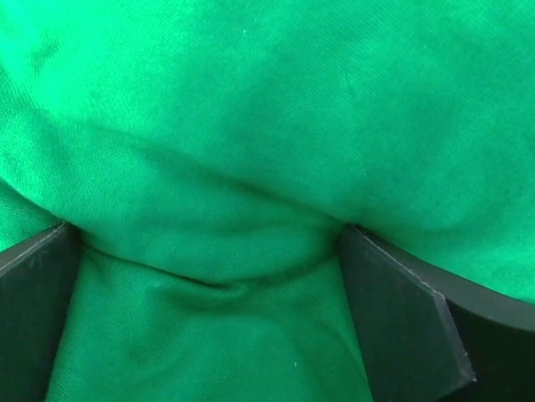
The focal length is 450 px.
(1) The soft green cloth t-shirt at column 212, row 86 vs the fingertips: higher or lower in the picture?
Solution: The soft green cloth t-shirt at column 212, row 86 is higher in the picture.
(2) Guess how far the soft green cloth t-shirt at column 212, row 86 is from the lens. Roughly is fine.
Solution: Looks like 4 in.
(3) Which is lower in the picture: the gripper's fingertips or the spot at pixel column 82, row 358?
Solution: In the picture, the spot at pixel column 82, row 358 appears lower than the gripper's fingertips.
